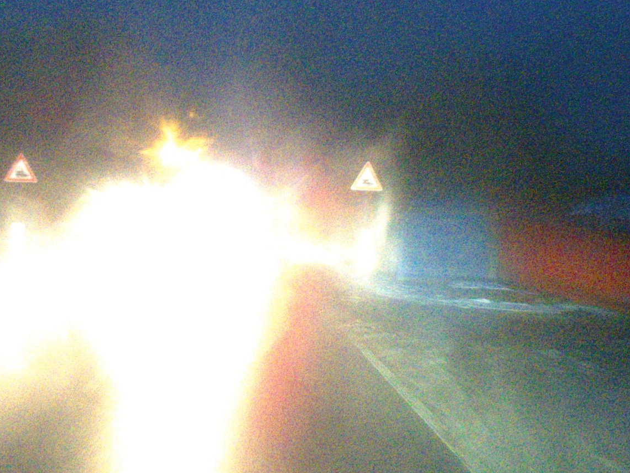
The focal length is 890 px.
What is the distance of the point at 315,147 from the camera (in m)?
24.5

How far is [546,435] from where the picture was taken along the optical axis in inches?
273

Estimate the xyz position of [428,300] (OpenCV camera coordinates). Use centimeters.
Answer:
(248, 133, 1973)

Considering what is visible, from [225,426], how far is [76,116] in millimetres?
18621

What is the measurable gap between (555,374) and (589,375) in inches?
15.1

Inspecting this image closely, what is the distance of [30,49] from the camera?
77.2 feet

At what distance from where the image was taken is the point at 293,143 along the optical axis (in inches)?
970

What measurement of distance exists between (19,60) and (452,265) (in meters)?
12.8

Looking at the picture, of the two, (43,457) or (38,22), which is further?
(38,22)

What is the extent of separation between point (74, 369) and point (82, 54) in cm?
1596

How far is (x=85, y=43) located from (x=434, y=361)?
16362 millimetres

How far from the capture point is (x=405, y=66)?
2418cm

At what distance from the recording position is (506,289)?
67.6ft

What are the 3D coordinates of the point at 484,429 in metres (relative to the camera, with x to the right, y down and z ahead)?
(1.32, 1.43, 7.05)

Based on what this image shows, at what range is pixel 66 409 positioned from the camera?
24.3ft

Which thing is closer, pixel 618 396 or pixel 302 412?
pixel 302 412

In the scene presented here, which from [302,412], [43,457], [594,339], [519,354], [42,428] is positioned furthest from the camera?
[594,339]

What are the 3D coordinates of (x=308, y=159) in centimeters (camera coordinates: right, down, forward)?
(-17, -200, 2459)

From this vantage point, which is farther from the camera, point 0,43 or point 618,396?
point 0,43

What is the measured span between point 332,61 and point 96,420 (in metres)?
18.2

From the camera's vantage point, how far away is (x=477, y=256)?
24.6 meters

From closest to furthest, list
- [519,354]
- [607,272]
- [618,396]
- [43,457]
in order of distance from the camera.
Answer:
[43,457], [618,396], [519,354], [607,272]

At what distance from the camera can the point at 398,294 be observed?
2098 centimetres
